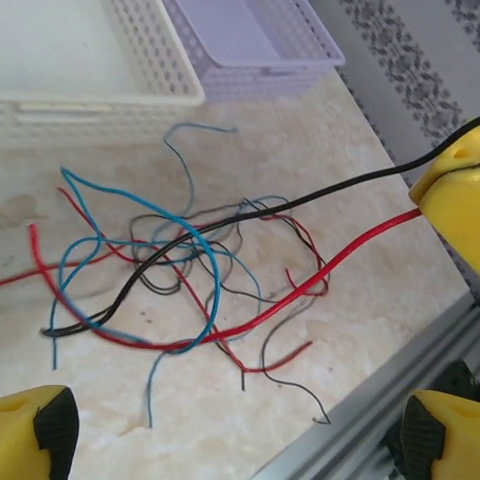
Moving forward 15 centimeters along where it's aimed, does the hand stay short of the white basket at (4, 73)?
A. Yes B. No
A. Yes
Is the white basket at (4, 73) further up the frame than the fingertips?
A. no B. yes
B. yes
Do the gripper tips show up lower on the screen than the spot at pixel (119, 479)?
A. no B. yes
A. no
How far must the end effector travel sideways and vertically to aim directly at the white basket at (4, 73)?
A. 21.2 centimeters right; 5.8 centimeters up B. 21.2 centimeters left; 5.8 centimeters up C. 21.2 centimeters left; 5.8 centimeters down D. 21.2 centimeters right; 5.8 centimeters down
B. 21.2 centimeters left; 5.8 centimeters up
